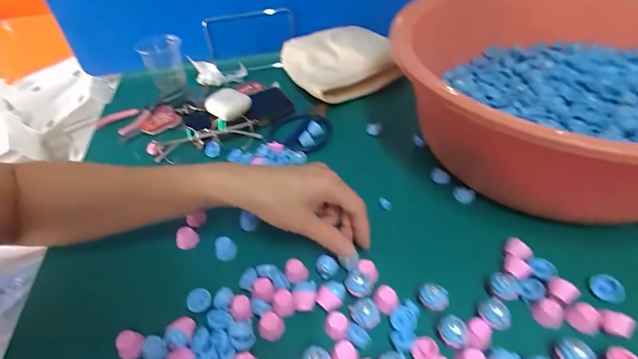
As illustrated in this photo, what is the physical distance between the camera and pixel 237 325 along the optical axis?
293 millimetres

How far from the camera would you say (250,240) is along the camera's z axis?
14.56 inches

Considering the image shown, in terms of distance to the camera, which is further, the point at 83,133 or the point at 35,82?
the point at 35,82

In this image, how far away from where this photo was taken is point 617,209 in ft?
1.046

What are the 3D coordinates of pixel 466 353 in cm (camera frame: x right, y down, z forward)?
(10.6, 12.5, 26.6)

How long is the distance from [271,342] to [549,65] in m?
0.477

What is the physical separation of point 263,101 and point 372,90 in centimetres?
15.9

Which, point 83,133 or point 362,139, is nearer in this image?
point 362,139

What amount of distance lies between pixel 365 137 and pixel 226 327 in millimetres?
285

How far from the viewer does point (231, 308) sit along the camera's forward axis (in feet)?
1.005

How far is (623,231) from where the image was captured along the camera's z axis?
0.345m

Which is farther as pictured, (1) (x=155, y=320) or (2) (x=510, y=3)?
(2) (x=510, y=3)

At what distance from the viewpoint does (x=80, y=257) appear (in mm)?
362

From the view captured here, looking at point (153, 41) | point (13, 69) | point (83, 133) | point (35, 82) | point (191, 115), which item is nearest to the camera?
point (191, 115)

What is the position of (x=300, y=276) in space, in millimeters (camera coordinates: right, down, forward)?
(-16, 86, 328)

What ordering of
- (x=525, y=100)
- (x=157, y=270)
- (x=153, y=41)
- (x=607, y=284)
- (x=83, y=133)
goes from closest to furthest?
(x=607, y=284) < (x=157, y=270) < (x=525, y=100) < (x=153, y=41) < (x=83, y=133)

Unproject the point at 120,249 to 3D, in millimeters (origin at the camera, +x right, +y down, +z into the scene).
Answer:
(-198, 70, 369)

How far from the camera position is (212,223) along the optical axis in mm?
383

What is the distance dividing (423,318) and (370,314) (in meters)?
0.048

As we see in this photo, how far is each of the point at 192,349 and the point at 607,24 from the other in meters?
0.734

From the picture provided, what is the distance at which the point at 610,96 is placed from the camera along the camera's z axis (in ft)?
1.369

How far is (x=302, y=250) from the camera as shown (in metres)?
0.353

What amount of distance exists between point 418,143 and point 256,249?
0.761 ft
